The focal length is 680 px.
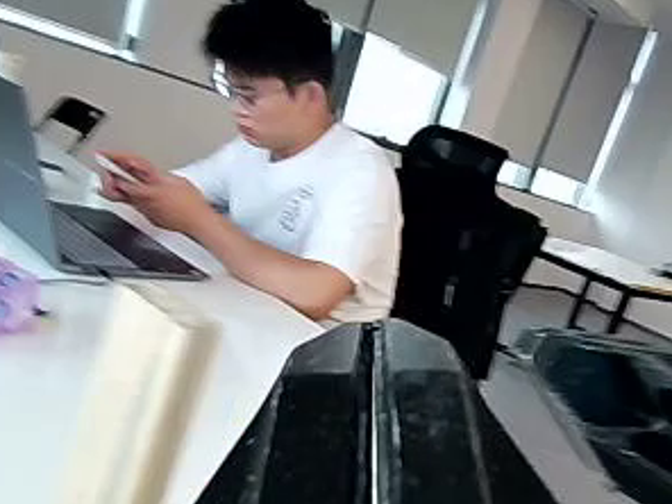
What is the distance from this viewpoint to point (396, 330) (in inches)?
3.45

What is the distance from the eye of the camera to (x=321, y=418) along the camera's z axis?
68mm

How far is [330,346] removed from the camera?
0.082 meters

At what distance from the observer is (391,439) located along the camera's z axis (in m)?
0.066

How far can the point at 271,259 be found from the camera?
112.1 cm

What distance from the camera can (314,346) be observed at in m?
0.083

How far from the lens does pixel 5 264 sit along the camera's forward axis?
691 mm

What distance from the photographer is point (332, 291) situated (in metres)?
1.118
